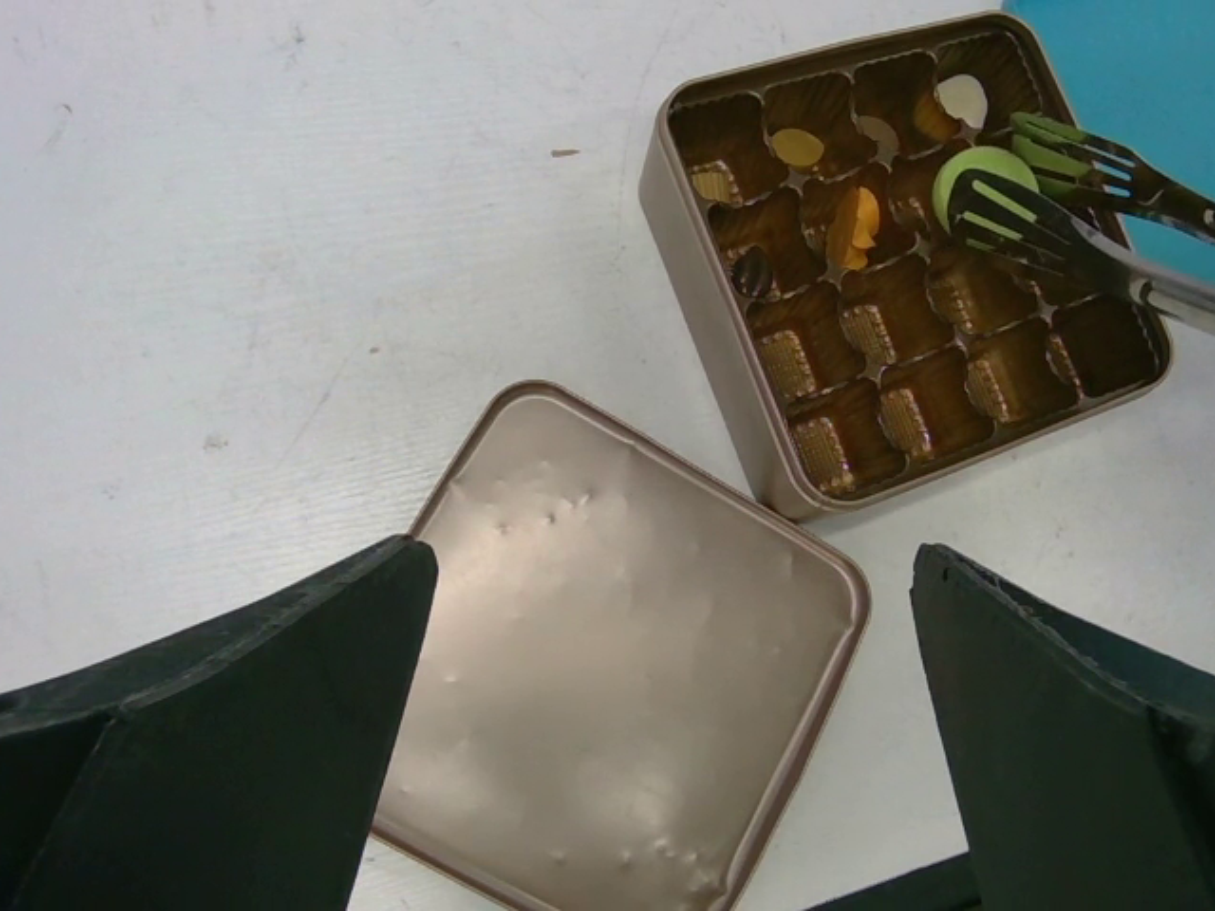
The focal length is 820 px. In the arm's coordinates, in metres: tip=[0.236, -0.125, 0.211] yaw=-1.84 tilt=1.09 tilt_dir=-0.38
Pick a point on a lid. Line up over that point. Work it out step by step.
Lid: pixel (648, 625)
Where the gripper would land: (587, 596)
Gap right in the picture: about 0.026 m
Gap up in the picture: about -0.012 m
Picture right, in the arm's axes = (cos(yaw), sin(yaw)) = (cos(-1.84), sin(-1.84)) = (-0.266, -0.964)
Picture up, in the arm's axes = (-sin(yaw), cos(yaw)) = (0.964, -0.266)
Move = gap right * picture right + gap up * picture up = 0.026 * (-0.266, -0.964) + (-0.012) * (0.964, -0.266) = (-0.018, -0.022) m
Target = tip + move = (0.236, -0.125) + (-0.018, -0.022) = (0.218, -0.147) m
Distance to move = sqrt((-0.018)^2 + (-0.022)^2) = 0.028 m
Lined up before moving (within 0.02 m)? 0.028 >= 0.02, so no
